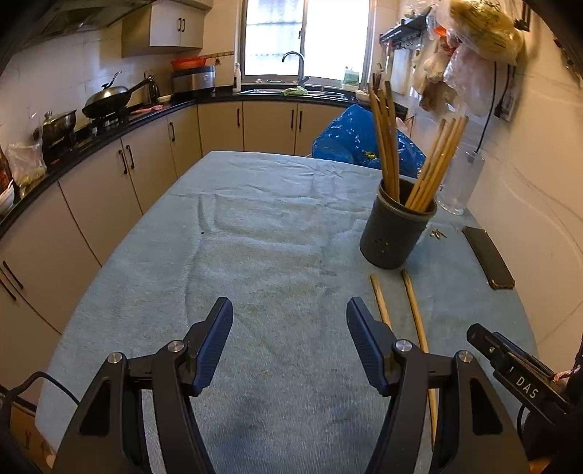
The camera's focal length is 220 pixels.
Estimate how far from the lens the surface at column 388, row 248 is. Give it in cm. Around 26.2 cm.
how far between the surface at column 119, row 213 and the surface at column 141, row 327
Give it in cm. Around 95.7 cm.
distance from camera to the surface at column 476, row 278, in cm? Around 27.7 cm.
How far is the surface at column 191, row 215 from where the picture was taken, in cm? Around 33.9 cm.
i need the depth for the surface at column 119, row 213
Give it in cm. Around 84.4 cm.
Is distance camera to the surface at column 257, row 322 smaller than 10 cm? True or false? False.
